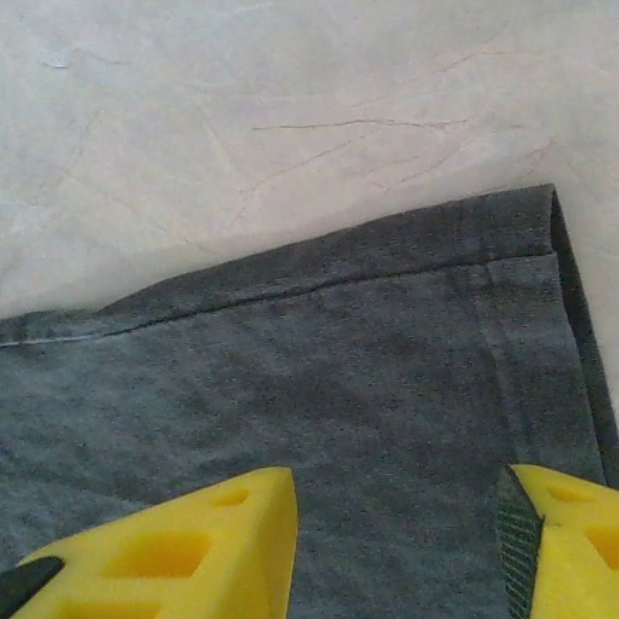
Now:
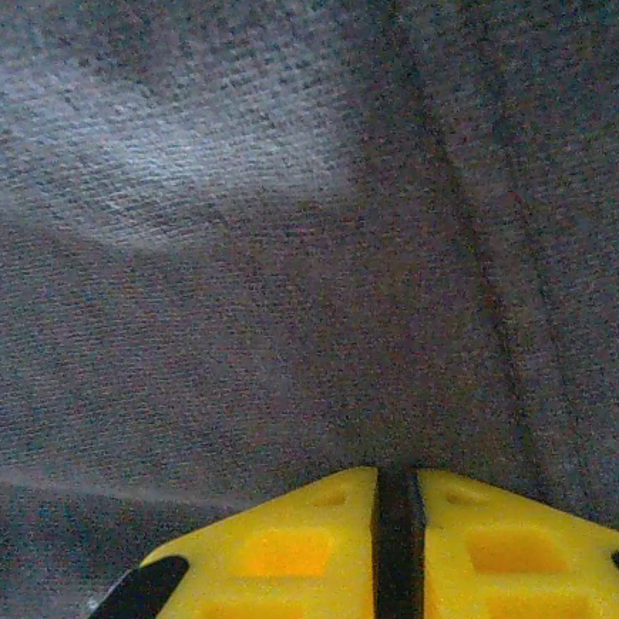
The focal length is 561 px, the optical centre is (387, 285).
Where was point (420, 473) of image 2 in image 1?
on the gripper
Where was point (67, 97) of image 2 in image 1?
out of view
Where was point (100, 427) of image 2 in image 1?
out of view
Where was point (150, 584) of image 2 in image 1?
on the gripper
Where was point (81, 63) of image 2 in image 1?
out of view
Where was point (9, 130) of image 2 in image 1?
out of view
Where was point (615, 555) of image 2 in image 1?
on the gripper
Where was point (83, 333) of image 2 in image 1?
out of view
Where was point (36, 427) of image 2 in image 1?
out of view
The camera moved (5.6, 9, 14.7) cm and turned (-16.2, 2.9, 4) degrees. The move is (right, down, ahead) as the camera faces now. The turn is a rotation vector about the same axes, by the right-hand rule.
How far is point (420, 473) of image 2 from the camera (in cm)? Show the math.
Match in image 1: it moves with the camera, so can't triangulate
Estimated depth ≈ 8.5 cm
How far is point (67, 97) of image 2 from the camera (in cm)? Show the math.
Match in image 1: out of view, so can't triangulate
Estimated depth ≈ 6.9 cm
